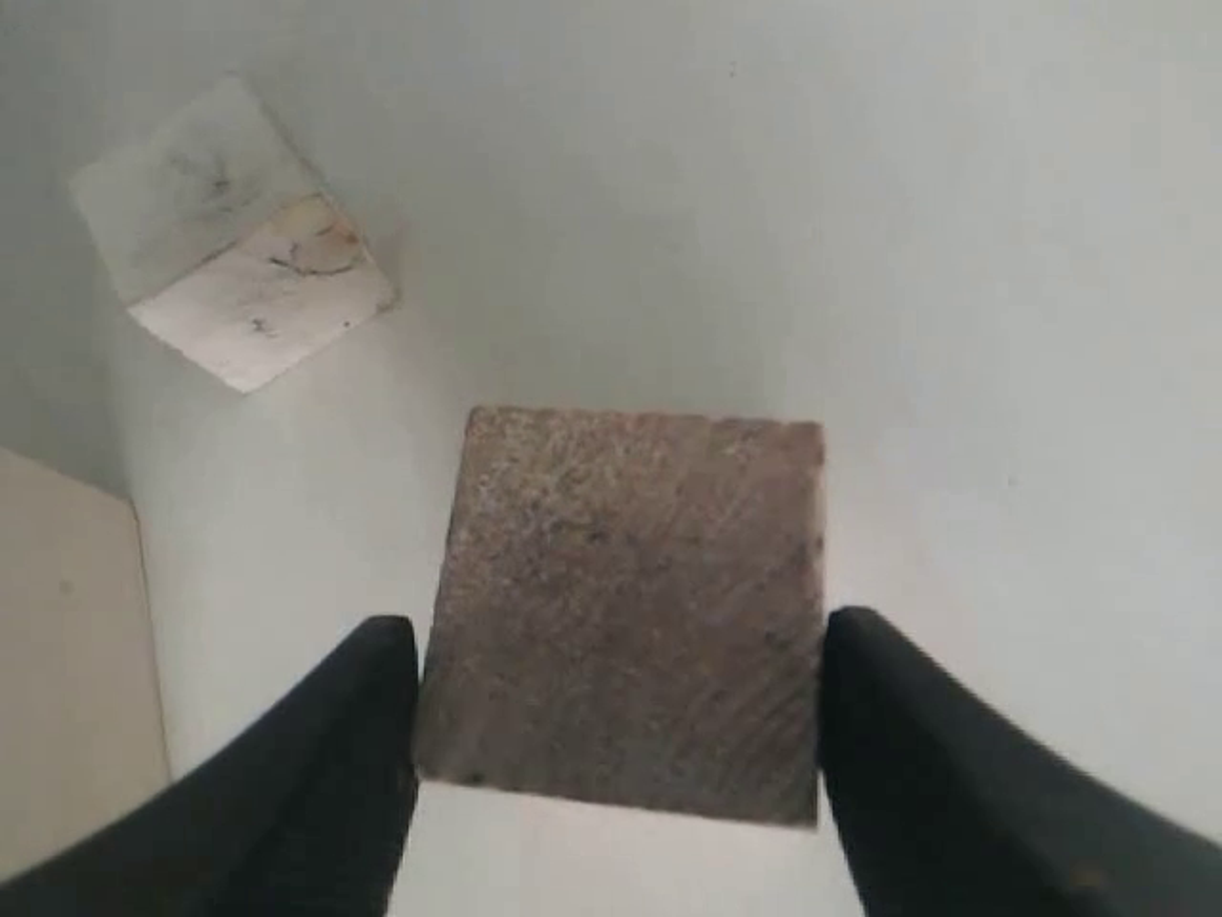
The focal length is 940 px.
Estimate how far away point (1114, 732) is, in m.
0.149
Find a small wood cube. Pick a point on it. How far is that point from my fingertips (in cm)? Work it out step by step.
Where the fingertips would meet: at (620, 687), depth ≈ 12.0 cm
Small wood cube: at (631, 619), depth ≈ 10.8 cm
Forward = object depth − fingertip depth = 10.8 − 12.0 = -1.2 cm
Right of the fingertips ≈ 0.1 cm
Down from the fingertips ≈ -1.1 cm
Distance = √(forward² + right² + down²) = √((-1.2)² + 0.1² + (-1.1)²) = 1.6 cm
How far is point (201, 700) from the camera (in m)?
0.179
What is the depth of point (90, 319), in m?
0.220
